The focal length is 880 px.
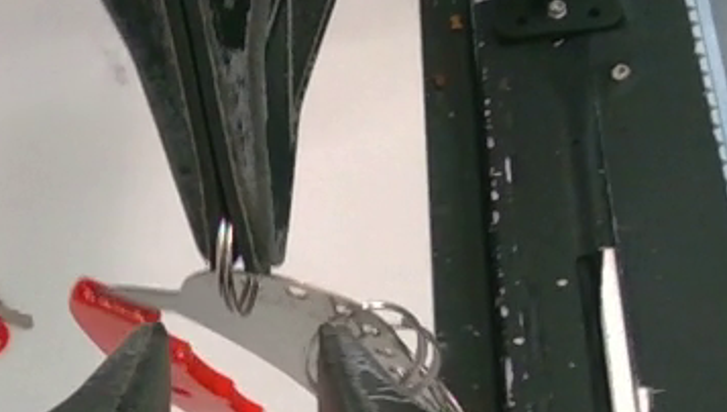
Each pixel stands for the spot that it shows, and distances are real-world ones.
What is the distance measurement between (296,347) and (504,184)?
13.84 inches

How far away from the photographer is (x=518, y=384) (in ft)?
1.470

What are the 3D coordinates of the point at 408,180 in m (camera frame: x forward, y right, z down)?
(0.511, 0.024, -0.014)

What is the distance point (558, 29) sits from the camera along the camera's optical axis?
1.731ft

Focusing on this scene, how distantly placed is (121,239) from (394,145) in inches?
6.80

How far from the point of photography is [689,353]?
443mm

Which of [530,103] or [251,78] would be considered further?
[530,103]

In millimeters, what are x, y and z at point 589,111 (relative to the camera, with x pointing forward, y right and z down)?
(510, 123, -52)

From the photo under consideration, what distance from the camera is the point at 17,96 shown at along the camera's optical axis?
57.6 cm

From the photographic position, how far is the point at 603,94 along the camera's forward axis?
0.511 meters

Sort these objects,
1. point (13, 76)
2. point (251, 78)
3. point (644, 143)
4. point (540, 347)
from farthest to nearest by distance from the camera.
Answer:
point (13, 76) > point (644, 143) > point (540, 347) > point (251, 78)

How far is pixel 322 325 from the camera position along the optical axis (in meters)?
0.150

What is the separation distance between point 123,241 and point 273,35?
0.403 metres

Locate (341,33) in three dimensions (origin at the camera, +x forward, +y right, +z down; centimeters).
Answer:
(56.2, -1.6, -10.9)

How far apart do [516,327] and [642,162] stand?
0.114m

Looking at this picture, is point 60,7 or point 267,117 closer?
point 267,117

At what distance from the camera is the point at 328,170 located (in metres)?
0.520

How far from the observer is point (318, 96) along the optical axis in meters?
0.542

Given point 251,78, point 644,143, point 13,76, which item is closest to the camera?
point 251,78

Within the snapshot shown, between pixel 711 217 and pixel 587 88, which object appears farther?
pixel 587 88

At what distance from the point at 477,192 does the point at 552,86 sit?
7.6 centimetres

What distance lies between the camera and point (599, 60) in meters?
0.521

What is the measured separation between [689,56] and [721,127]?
0.048 metres
